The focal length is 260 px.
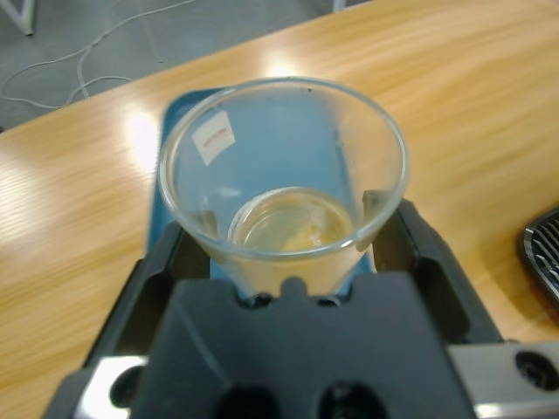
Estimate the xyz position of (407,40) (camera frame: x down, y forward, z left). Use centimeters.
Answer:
(-21.1, 29.2, -13.9)

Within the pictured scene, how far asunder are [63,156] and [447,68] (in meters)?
0.405

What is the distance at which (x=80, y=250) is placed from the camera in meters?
0.215

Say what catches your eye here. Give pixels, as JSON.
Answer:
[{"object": "small clear tumbler", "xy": [283, 180]}]

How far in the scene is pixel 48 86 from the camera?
1.457 metres

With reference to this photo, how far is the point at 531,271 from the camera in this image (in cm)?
17.0

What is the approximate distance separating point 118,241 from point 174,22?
197.8cm

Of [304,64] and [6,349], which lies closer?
[6,349]

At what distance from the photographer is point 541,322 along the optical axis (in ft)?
0.566

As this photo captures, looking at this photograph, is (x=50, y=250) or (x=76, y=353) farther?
(x=50, y=250)

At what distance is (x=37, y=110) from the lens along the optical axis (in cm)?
138.7

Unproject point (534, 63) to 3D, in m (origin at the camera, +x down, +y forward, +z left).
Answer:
(-0.177, 0.269, -0.271)

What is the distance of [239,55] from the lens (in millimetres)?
298

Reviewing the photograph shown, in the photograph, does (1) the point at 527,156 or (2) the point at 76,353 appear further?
(1) the point at 527,156

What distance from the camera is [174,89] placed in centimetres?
28.3

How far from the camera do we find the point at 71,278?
0.206 meters

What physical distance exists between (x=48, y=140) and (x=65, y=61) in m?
1.911

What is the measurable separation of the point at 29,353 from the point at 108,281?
0.074 meters
